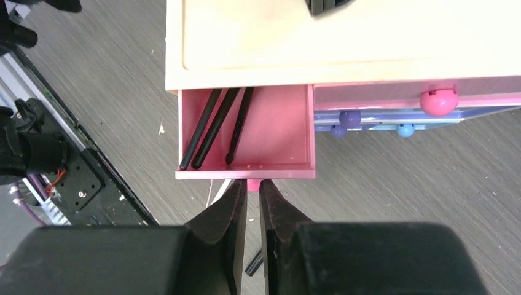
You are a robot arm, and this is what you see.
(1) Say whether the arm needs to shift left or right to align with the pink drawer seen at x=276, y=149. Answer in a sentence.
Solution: To bring the tool in line with the pink drawer seen at x=276, y=149, nudge it right.
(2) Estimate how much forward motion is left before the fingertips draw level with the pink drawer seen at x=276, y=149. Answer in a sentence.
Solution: The approach depth from the fingertips to the pink drawer seen at x=276, y=149 is about 0.027 m.
